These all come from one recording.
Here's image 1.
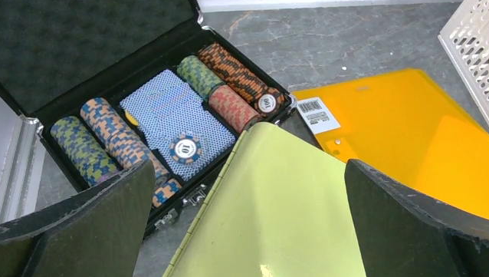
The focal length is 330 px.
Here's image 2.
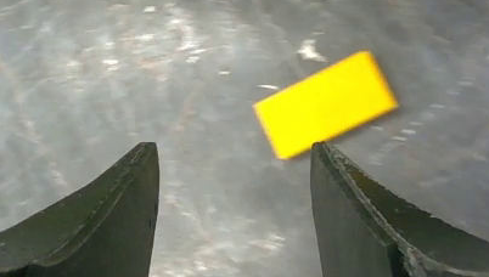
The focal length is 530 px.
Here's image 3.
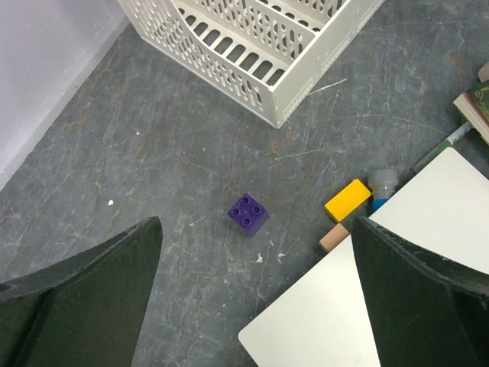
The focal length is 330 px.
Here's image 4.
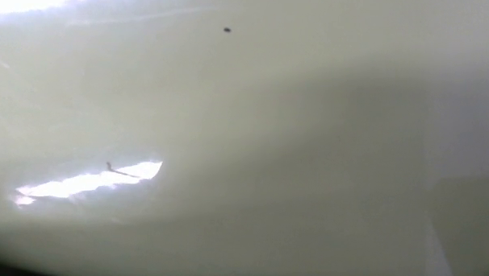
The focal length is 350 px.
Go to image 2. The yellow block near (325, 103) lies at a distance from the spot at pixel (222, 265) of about 3.3 inches.
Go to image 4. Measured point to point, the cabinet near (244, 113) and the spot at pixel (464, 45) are 1.2 inches apart.
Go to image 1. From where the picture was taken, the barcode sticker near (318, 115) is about 18.7 inches away.
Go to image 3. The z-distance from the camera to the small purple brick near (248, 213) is 14.0 inches.
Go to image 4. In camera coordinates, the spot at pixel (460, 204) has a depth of 1.9 inches.
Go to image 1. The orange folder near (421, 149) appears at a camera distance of 17.5 inches.
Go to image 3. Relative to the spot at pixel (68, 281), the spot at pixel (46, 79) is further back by 15.5 inches.
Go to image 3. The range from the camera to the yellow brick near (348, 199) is 14.5 inches.
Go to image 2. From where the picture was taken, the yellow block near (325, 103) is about 8.3 inches away.
